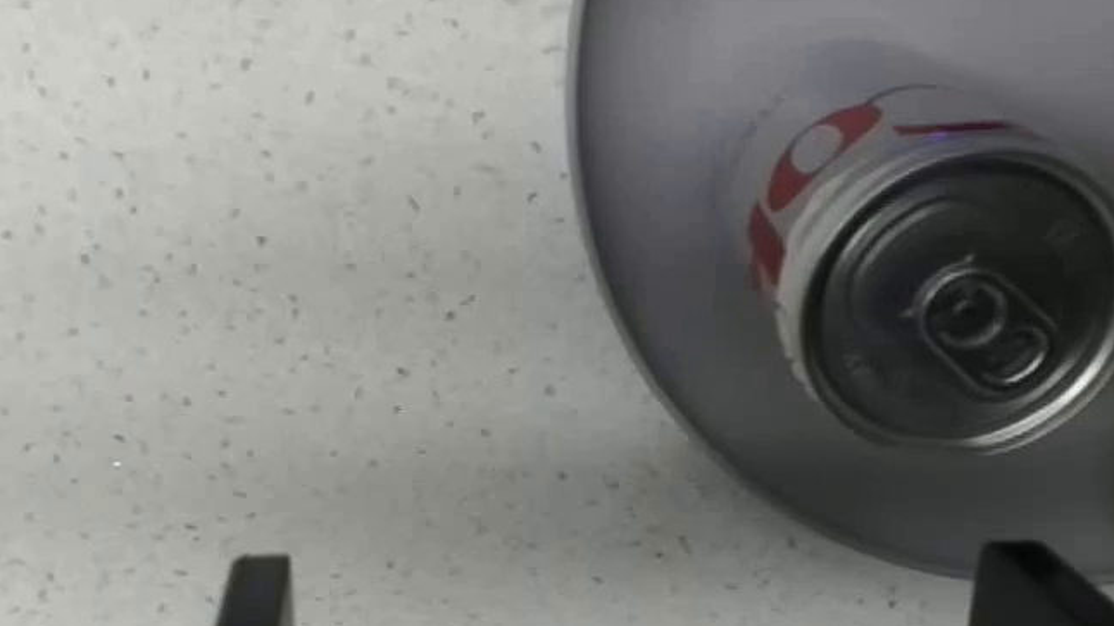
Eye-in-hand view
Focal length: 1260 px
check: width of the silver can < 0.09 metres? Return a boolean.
True

